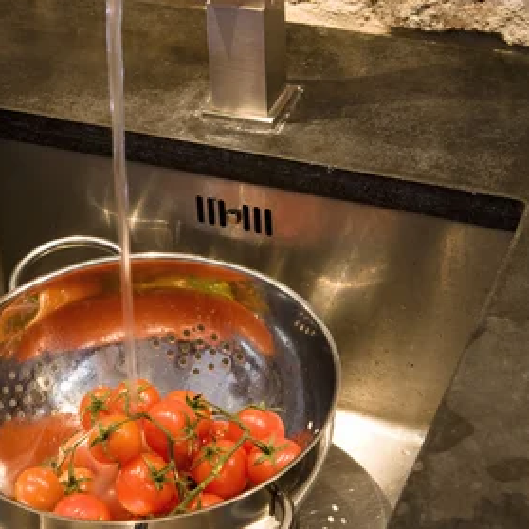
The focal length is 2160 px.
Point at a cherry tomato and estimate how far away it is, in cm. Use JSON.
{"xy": [171, 431], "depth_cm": 123.0}
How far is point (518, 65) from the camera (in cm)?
142.4
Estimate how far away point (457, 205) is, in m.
1.303
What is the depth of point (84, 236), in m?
1.431
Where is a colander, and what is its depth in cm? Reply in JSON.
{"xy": [171, 351], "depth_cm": 134.6}
